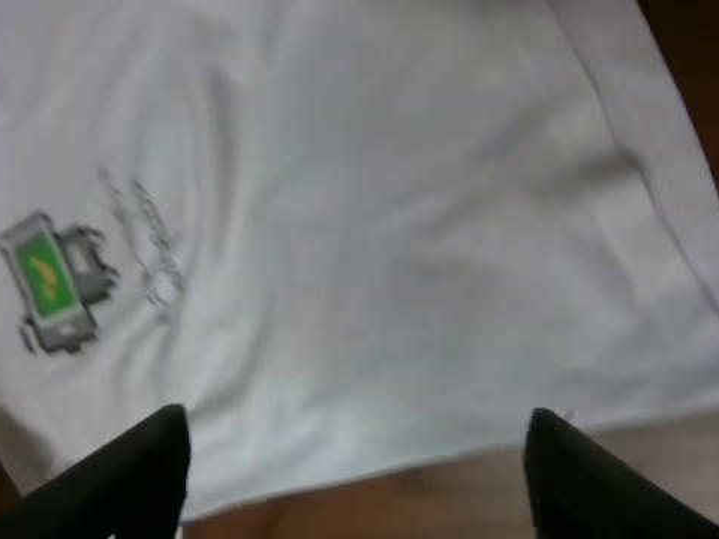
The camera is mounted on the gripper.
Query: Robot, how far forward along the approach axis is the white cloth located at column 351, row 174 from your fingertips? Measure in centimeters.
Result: About 17 centimeters.
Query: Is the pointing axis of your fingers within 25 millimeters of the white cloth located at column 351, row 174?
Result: Yes.
